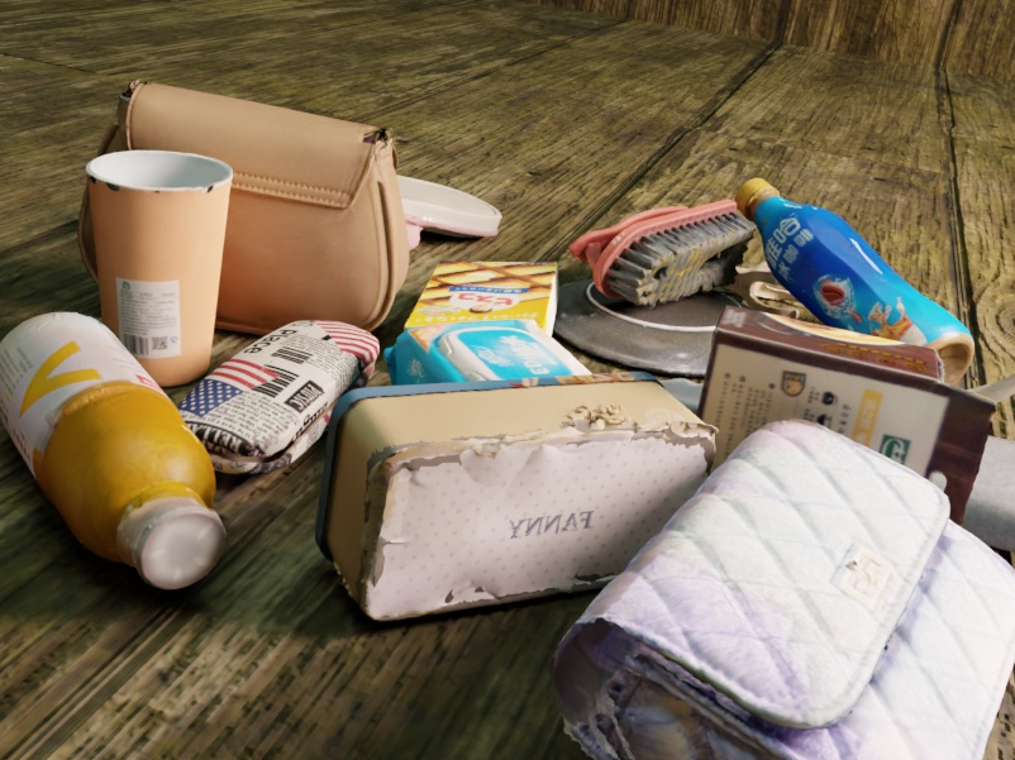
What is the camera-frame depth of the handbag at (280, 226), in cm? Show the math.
Edge pixels: (99, 150), (395, 148)
Real size across the view: about 18.9 cm
Apparent size = sqrt((395 - 99)^2 + (150 - 148)^2) = 296 px
Focal length: about 1160 px
Depth = focal length * real size / apparent size = 1160 * 18.9 / 296 = 74.1 cm
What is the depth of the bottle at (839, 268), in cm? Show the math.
Edge pixels: (738, 188), (960, 382)
Real size across the view: about 20.8 cm
Apparent size = sqrt((960 - 738)^2 + (382 - 188)^2) = 295 px
Depth = focal length * real size / apparent size = 1160 * 20.8 / 295 = 81.8 cm
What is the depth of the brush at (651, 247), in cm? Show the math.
Edge pixels: (592, 275), (756, 228)
Real size across the view: about 12.2 cm
Apparent size = sqrt((756 - 592)^2 + (275 - 228)^2) = 171 px
Depth = focal length * real size / apparent size = 1160 * 12.2 / 171 = 82.8 cm
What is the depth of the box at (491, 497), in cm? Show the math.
Edge pixels: (318, 500), (705, 477)
Real size across the view: about 17.1 cm
Apparent size = sqrt((705 - 318)^2 + (500 - 477)^2) = 388 px
Depth = focal length * real size / apparent size = 1160 * 17.1 / 388 = 51.1 cm
